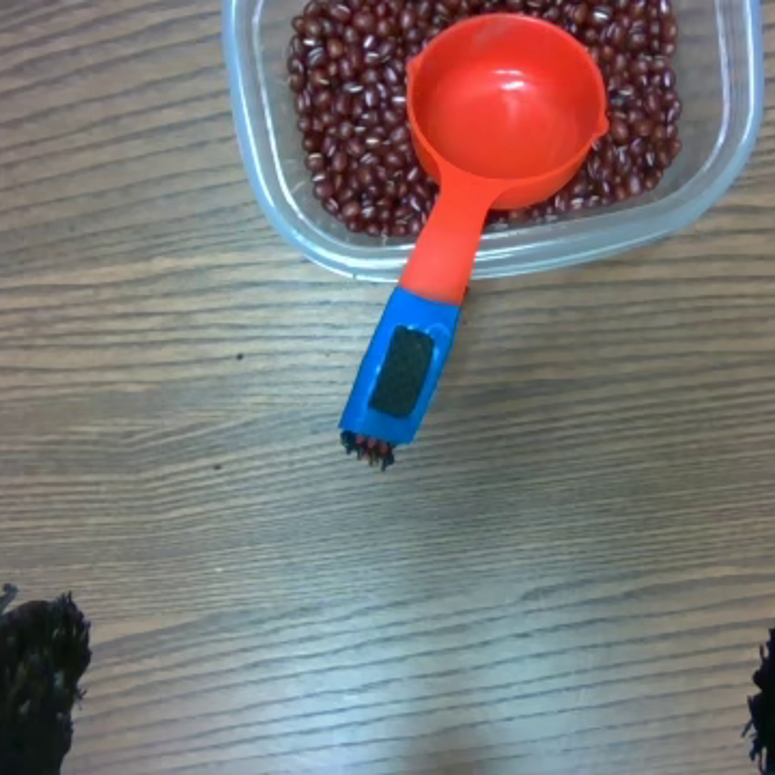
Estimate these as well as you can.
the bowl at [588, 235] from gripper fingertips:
157 millimetres
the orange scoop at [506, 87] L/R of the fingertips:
right
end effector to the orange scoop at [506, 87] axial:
196 millimetres
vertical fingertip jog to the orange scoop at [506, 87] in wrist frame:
64 millimetres up
